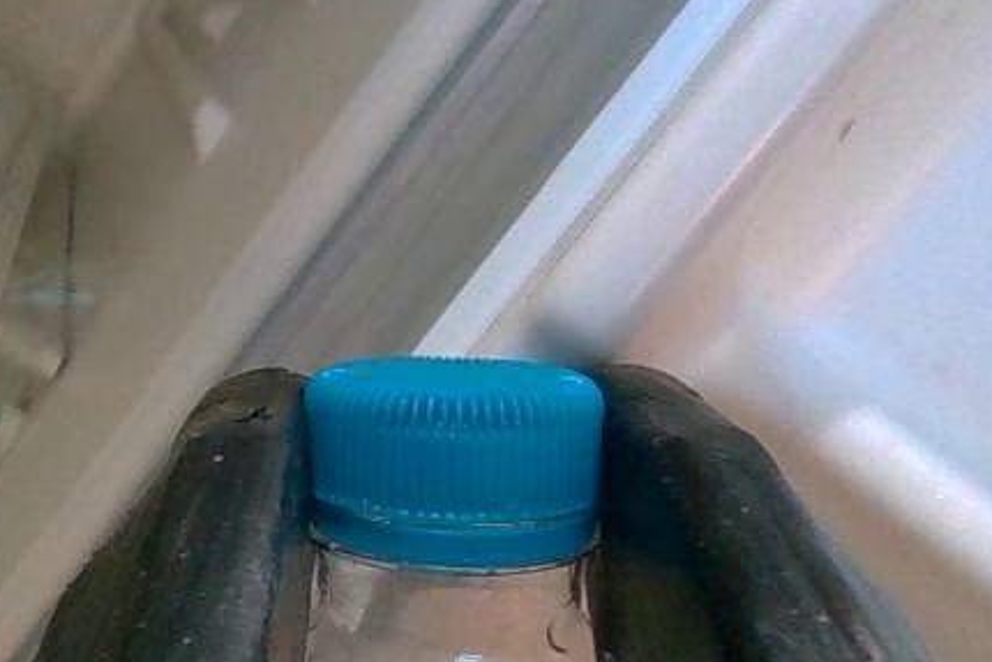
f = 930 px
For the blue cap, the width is 2.7 cm.
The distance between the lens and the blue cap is 8.2 cm.
